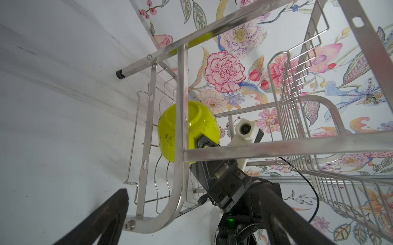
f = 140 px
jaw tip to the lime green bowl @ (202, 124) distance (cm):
12.0
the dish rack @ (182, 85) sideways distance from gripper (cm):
left by 1.3
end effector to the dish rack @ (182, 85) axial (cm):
12.0
